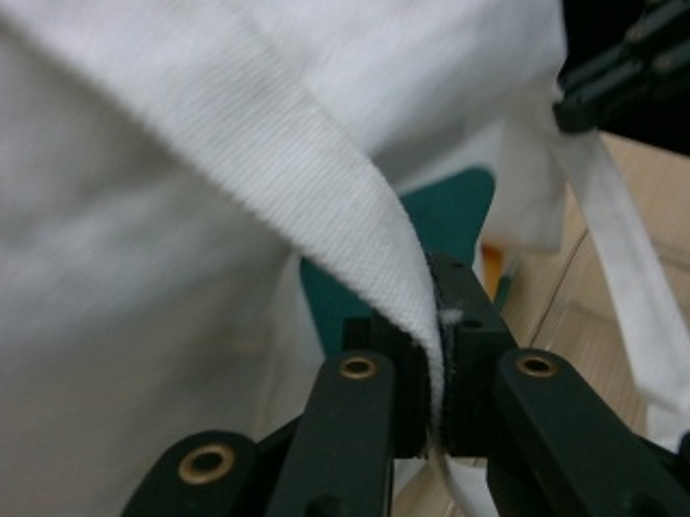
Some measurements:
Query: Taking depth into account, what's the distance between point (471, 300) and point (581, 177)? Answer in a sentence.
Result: The distance of point (471, 300) from point (581, 177) is about 19.5 cm.
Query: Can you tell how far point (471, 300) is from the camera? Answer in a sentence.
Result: Point (471, 300) appears at a camera distance of 8.9 cm.
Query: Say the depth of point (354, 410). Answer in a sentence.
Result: The camera sees point (354, 410) at a depth of 6.2 cm.
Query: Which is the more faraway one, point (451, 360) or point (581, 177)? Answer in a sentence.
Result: Between point (451, 360) and point (581, 177), the one lying at greater depth is point (581, 177).
